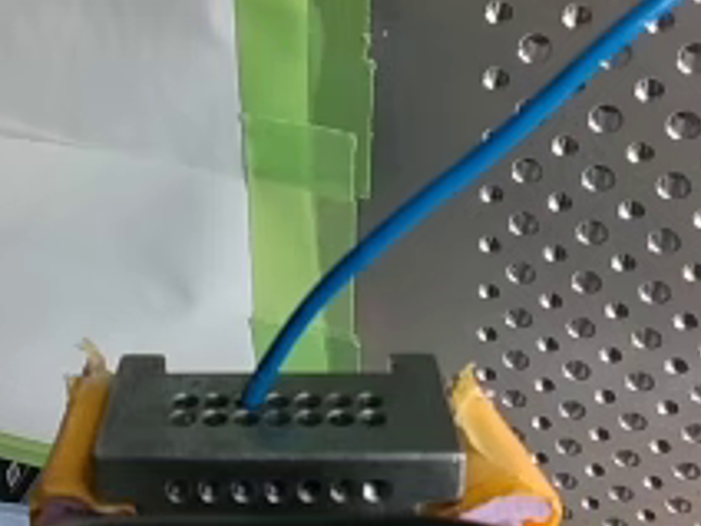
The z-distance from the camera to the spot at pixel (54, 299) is forty-two centimetres.
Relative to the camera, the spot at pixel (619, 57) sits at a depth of twenty-eight centimetres.
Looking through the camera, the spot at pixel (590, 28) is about twenty-seven centimetres away.
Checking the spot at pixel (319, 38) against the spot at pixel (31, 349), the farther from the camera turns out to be the spot at pixel (31, 349).
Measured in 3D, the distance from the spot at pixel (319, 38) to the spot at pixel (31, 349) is twenty-four centimetres.
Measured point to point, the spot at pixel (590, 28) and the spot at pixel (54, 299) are twenty-six centimetres apart.
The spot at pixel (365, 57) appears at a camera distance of twenty-nine centimetres.
